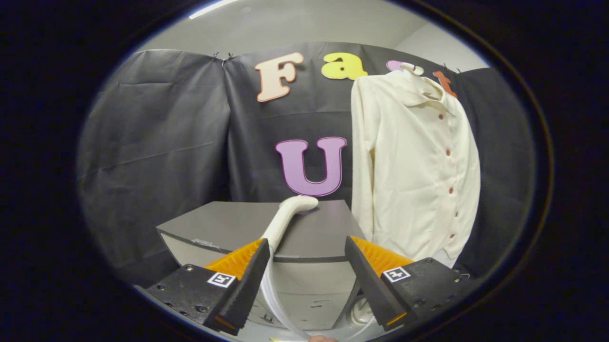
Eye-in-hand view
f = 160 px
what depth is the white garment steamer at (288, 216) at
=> 33.1 centimeters
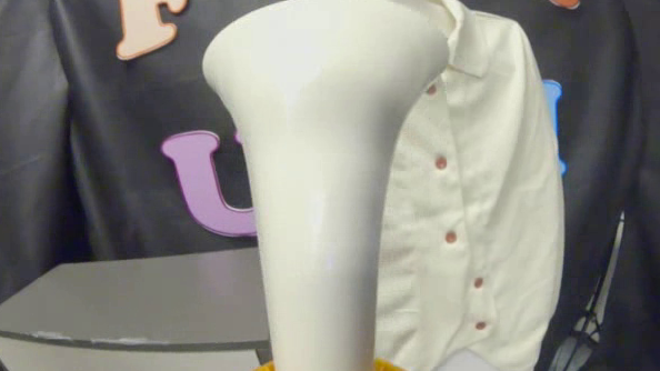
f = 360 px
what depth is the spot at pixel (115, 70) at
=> 73.3 centimeters
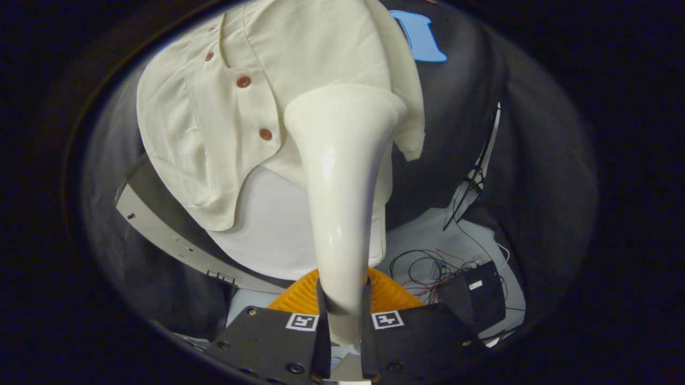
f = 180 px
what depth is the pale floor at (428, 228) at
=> 111.0 centimeters
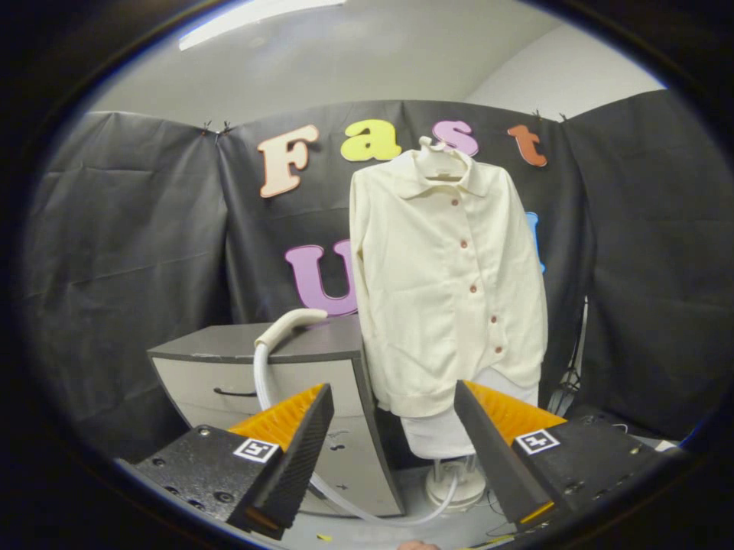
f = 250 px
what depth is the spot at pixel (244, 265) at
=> 85.5 centimeters
